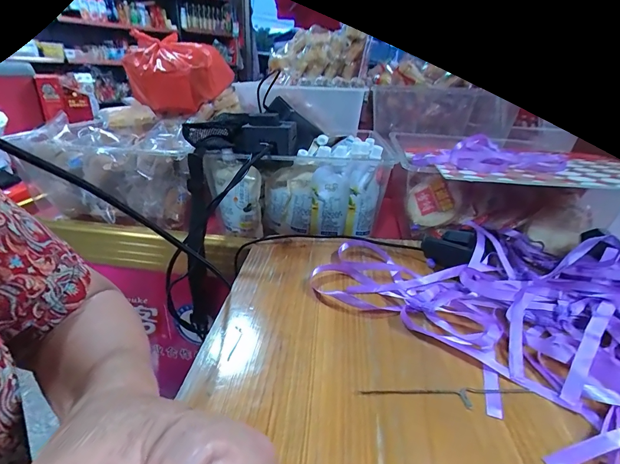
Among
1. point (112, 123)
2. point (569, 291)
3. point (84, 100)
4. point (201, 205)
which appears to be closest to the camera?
point (569, 291)

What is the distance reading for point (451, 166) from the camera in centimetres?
45.0

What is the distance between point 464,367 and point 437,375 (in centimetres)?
2.7

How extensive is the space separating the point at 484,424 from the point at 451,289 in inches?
5.77

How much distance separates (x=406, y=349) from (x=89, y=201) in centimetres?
55.8

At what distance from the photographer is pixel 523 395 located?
0.799ft

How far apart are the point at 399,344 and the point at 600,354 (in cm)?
14.4

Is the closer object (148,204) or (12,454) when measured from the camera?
(12,454)

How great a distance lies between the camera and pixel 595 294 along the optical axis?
32.0 cm

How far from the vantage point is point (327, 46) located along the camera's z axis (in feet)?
3.315

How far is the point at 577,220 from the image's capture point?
1.642ft

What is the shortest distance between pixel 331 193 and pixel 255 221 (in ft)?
0.448

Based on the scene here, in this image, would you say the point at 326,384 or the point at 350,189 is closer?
the point at 326,384

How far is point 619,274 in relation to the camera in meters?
0.328

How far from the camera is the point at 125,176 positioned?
0.582m

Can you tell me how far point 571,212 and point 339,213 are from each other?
333 millimetres

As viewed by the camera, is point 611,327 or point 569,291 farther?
point 569,291

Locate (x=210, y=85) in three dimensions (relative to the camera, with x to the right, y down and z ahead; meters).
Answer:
(-0.229, -0.338, 0.788)

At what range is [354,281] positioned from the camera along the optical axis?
14.62 inches

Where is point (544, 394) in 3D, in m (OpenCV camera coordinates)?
(0.167, 0.116, 0.244)

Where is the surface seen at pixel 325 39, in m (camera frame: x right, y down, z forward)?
(0.047, -0.578, 1.028)

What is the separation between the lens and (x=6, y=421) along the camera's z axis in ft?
0.702

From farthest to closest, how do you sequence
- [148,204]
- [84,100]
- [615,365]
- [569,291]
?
[84,100] → [148,204] → [569,291] → [615,365]
